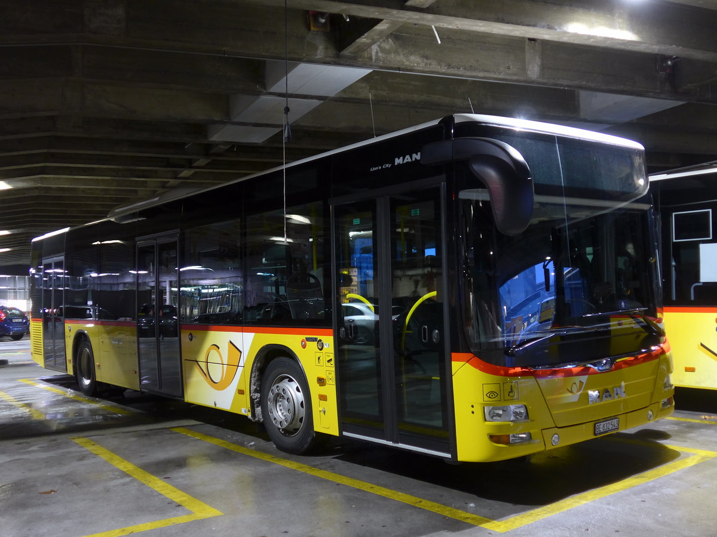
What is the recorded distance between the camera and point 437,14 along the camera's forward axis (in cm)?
764

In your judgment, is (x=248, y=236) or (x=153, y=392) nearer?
(x=248, y=236)

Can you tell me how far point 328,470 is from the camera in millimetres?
6844

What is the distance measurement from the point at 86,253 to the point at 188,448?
5905mm

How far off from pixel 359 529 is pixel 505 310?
1.97m

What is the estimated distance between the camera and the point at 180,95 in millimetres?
11234

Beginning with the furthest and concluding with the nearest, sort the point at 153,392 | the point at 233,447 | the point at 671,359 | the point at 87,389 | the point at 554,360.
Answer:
the point at 87,389 > the point at 153,392 > the point at 233,447 > the point at 671,359 > the point at 554,360

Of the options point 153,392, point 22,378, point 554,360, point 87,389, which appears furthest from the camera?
point 22,378

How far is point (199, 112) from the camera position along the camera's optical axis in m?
11.4

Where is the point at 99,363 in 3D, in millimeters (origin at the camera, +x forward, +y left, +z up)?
(12281, 4582, -1686)

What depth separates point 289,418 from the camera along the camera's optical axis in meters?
7.45

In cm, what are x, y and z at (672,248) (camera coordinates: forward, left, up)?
(900, -407, 26)

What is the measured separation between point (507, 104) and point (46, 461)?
8814 mm

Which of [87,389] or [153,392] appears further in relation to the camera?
[87,389]

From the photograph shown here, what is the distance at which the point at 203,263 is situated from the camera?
910 cm

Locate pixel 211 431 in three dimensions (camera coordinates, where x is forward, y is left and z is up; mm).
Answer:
(9125, 1928, -2148)

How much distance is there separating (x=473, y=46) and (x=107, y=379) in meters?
8.10

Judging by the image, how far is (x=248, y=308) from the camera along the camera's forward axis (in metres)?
8.14

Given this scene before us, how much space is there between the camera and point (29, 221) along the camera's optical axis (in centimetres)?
2403

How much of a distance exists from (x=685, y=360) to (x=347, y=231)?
5.13 metres

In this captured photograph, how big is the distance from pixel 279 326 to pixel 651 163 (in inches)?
514

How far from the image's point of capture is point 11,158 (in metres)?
14.5

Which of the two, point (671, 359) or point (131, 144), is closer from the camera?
point (671, 359)
